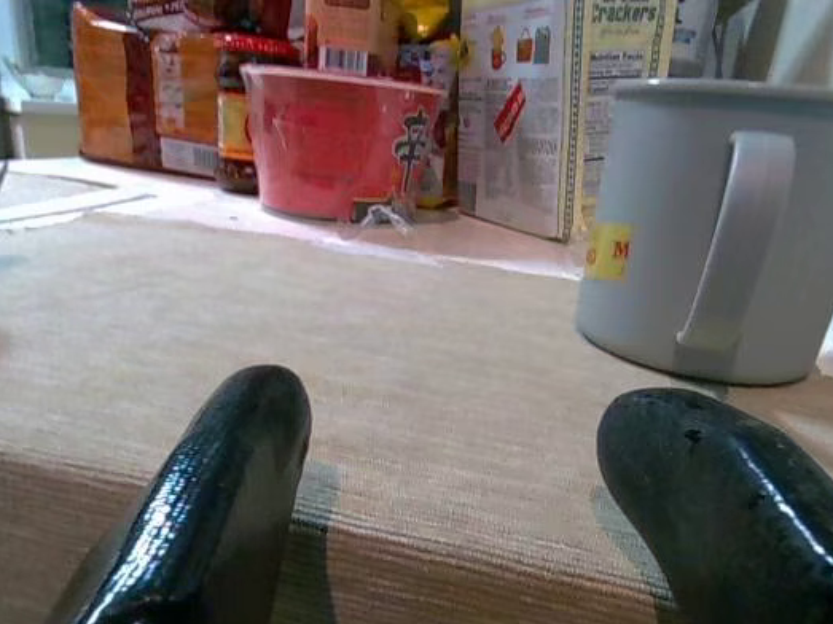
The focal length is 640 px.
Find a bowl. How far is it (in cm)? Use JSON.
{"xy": [341, 142], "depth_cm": 38.2}
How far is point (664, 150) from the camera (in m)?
0.178
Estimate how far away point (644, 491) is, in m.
0.095
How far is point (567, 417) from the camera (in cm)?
15.4
